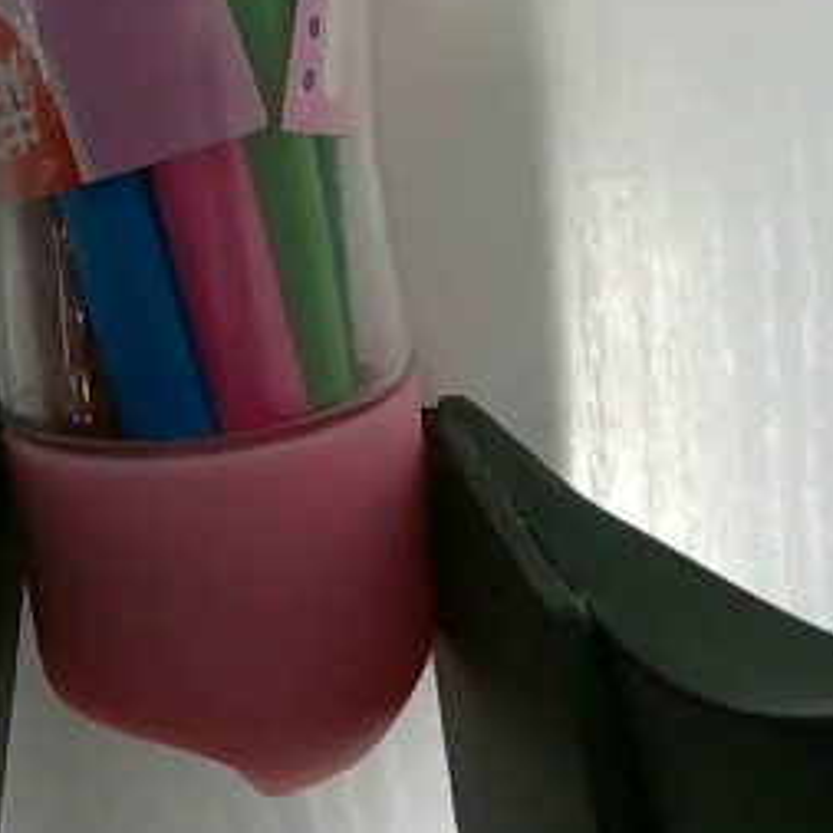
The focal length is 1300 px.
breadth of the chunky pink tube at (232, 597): 4 centimeters.
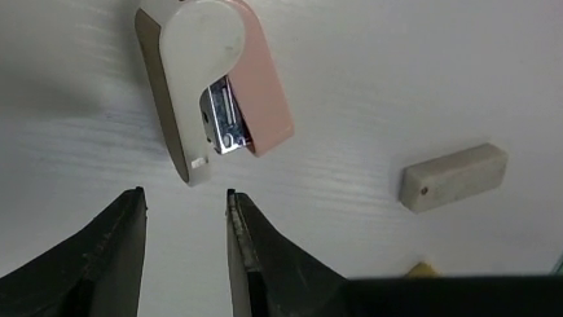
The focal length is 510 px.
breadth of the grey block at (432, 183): 2 centimeters.
